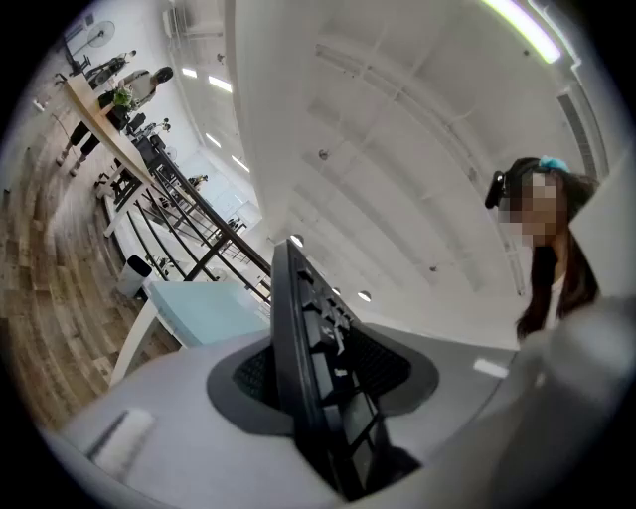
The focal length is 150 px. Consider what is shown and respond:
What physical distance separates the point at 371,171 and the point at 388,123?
964mm

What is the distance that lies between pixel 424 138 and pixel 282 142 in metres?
2.646

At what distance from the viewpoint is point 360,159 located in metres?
2.595

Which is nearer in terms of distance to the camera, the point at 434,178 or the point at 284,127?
the point at 434,178

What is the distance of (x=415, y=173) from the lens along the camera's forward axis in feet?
6.924

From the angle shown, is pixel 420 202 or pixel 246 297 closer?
pixel 246 297

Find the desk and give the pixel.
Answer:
(204, 309)

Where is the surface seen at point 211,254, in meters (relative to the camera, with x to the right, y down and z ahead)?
(-0.927, 0.029, 1.109)

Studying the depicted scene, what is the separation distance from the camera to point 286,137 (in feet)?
8.648

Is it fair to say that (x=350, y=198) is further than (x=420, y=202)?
Yes

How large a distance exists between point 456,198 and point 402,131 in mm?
1367

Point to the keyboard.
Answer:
(313, 369)

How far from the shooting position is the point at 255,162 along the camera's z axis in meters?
2.803

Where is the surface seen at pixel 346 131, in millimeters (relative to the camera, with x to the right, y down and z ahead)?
(468, -2178, 2276)

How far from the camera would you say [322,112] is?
7.176 feet

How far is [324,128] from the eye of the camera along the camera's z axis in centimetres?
244.7

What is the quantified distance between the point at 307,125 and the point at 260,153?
1.130m

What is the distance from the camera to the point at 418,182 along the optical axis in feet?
7.166

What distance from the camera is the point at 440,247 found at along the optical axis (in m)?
2.715
